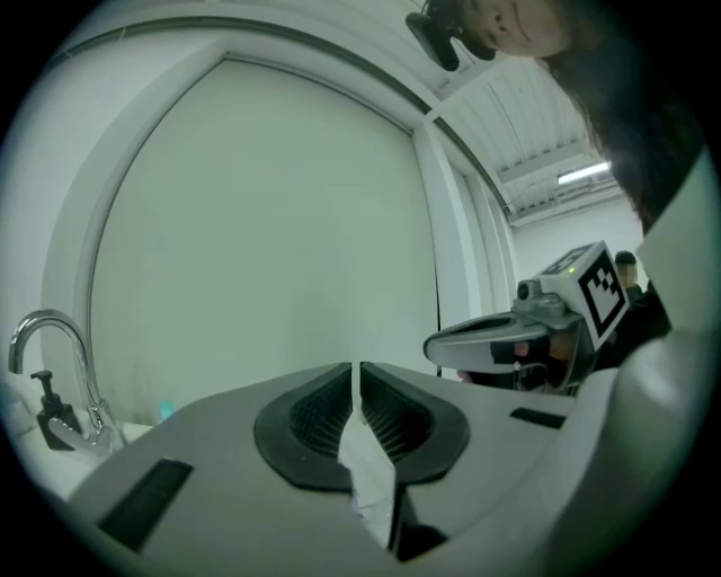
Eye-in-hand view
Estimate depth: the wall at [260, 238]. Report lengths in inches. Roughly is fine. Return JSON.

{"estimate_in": 18}

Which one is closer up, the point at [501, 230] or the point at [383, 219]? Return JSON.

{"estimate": "point at [383, 219]"}

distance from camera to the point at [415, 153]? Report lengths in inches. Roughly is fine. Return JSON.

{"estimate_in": 44}

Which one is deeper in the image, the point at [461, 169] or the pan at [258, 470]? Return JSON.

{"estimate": null}

